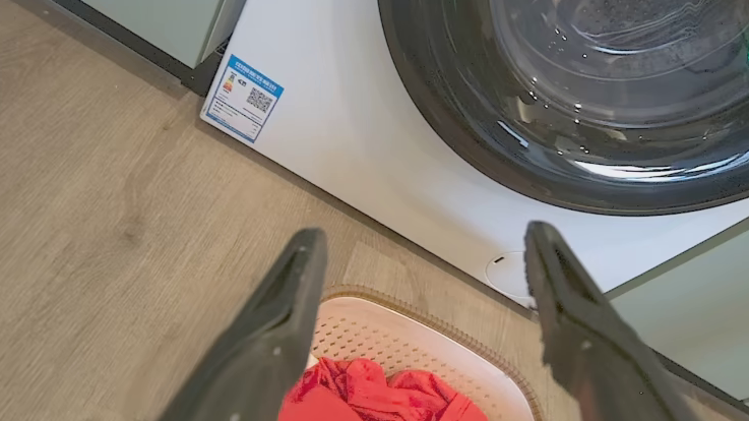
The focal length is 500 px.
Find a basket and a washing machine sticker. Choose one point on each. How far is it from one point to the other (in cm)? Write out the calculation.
Basket: pixel (366, 329), depth ≈ 50.8 cm
Washing machine sticker: pixel (244, 98), depth ≈ 60.1 cm
Difference across the image ≈ 29.7 cm
Depth difference = 60.1 - 50.8 = 9.3 cm
Total distance = sqrt(difference across the image^2 + depth difference^2) = sqrt(29.7^2 + 9.3^2) = 31.1 cm
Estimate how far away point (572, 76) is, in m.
0.519
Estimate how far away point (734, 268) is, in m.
0.682
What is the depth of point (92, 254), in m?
0.505
